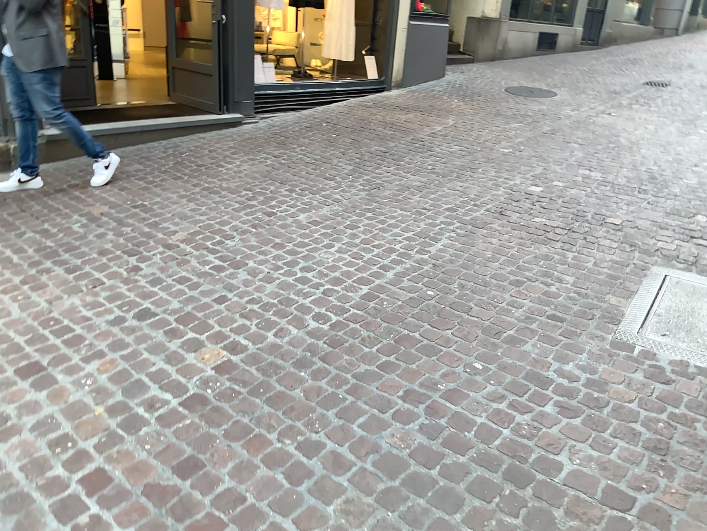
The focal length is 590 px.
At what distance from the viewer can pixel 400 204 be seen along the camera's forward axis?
164 inches

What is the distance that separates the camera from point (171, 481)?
183cm

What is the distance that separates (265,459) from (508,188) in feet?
10.7

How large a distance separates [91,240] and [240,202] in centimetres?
104

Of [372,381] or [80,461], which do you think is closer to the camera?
[80,461]

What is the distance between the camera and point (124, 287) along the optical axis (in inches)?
118

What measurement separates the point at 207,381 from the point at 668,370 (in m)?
1.85

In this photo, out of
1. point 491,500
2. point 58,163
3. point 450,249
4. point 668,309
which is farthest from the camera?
point 58,163

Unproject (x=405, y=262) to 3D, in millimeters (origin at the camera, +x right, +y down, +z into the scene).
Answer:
(330, -18, 3322)

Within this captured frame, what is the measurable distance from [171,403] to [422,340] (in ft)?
3.56

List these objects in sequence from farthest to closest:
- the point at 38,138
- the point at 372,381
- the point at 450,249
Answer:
the point at 38,138 > the point at 450,249 > the point at 372,381

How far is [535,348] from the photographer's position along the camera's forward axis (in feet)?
8.28

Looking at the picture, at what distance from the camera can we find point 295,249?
11.3ft

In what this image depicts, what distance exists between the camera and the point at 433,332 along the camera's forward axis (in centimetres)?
265

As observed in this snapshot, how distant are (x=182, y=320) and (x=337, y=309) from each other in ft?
2.37

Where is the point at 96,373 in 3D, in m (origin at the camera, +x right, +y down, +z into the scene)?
(-1.00, 0.43, 2.34)

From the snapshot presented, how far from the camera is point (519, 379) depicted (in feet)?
7.61

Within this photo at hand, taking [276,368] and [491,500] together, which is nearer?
[491,500]

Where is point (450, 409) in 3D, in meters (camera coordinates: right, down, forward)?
(0.38, 0.53, 2.15)

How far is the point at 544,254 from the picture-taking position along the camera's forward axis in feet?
11.3

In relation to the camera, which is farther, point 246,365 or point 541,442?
point 246,365

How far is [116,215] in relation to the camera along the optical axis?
12.7 feet

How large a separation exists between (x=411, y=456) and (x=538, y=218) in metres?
2.49
